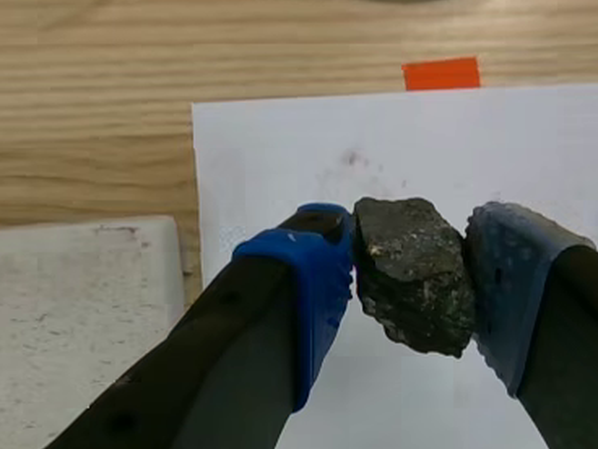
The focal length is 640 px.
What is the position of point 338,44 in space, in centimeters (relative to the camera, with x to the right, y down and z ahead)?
(1.1, -4.8, 17.2)

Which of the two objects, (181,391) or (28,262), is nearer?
(181,391)

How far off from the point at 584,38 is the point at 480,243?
7.2 cm

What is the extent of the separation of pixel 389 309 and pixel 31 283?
0.301ft

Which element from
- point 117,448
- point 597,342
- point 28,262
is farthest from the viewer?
point 28,262

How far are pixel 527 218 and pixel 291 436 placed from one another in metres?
0.093

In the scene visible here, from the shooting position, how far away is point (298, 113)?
173 mm

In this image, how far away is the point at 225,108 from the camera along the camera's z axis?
0.175 meters

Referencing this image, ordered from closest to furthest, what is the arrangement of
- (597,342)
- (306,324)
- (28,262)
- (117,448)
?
(117,448)
(597,342)
(306,324)
(28,262)

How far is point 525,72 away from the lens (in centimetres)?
16.8

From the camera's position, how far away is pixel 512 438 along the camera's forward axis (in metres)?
0.173

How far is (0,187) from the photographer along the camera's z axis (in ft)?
0.594

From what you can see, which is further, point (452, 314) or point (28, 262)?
point (28, 262)

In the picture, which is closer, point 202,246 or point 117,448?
point 117,448

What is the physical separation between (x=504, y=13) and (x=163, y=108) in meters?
0.095

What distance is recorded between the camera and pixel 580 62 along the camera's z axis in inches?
6.56

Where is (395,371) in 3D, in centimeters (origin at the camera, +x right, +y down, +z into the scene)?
(2.7, 4.1, 17.4)

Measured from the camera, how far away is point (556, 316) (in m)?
0.110

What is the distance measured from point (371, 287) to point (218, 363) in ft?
0.188

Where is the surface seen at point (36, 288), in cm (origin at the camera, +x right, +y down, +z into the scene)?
(-6.6, 1.6, 16.7)

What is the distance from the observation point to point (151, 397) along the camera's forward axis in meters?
0.083

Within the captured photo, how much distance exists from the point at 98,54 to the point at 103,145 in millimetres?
24

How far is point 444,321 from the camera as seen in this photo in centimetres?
13.1
